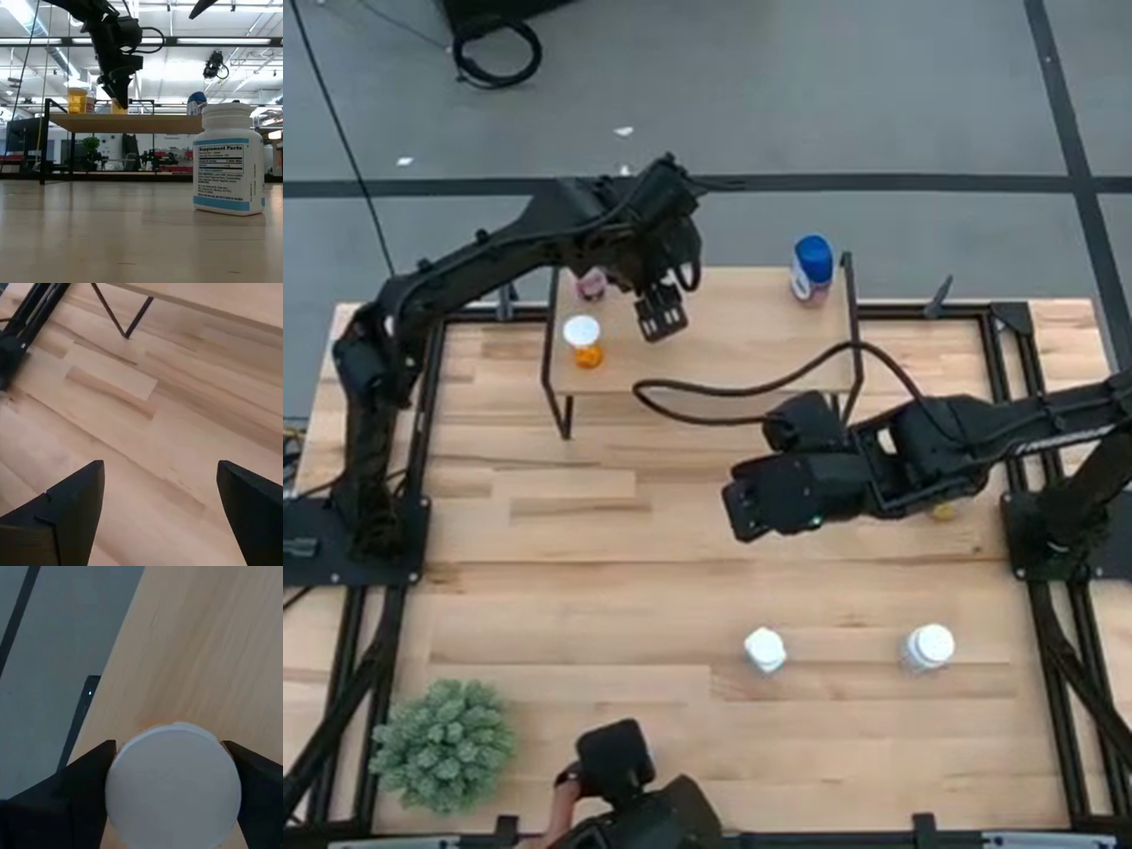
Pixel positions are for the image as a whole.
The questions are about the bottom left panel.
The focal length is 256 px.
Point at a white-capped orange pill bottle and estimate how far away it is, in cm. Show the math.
Location: (173, 784)
Edges: (105, 785), (240, 785)
Span in pixels = 240 - 105 = 135 px
Real span: about 4.4 cm
Depth = focal length * real span / span in pixels = 256 * 4.4 / 135 = 8.3 cm
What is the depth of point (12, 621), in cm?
113.6
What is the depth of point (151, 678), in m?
0.156
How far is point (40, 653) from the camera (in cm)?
112.4
